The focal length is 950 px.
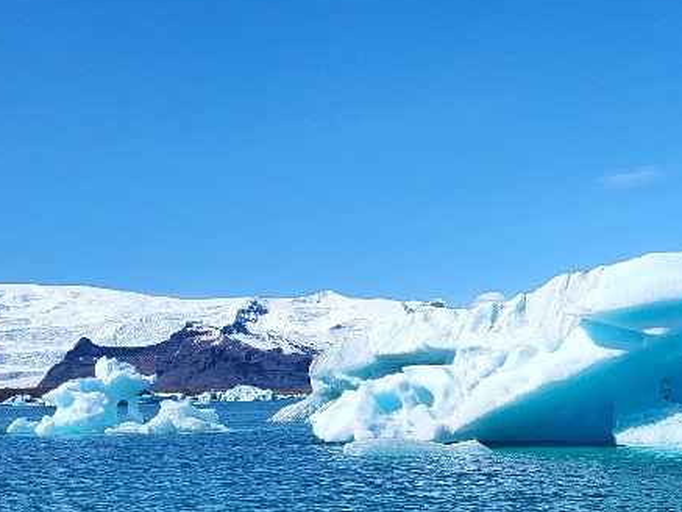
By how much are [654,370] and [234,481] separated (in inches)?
609

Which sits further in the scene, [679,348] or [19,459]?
[19,459]

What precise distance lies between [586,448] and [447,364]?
43.8 ft

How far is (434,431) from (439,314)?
10.5m

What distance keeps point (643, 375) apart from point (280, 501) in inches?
575

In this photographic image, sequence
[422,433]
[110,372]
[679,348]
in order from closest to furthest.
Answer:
[679,348] < [422,433] < [110,372]

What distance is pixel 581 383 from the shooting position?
3248 centimetres

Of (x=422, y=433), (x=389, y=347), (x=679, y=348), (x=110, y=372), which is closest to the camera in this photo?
(x=679, y=348)

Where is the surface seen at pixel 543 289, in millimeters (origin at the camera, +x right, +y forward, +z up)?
(9169, 42025, -1533)

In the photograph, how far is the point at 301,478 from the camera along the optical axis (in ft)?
106

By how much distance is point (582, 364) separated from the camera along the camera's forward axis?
31.5 metres

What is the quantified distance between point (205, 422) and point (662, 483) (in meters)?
41.2

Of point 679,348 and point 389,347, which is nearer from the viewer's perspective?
point 679,348

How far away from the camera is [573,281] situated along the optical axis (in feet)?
130

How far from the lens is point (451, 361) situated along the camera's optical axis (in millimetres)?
48484

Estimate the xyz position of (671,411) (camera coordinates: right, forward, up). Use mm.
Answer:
(12343, 33710, -5797)

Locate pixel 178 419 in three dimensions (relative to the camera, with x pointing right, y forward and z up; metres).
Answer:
(-10.22, 62.17, -10.61)

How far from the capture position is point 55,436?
6270cm

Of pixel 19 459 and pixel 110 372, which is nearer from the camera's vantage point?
pixel 19 459

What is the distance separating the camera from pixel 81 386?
6612 centimetres

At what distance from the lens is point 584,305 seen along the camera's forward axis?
30.8m

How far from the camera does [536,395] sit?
3323 centimetres

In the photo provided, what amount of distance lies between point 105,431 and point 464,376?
3199 centimetres
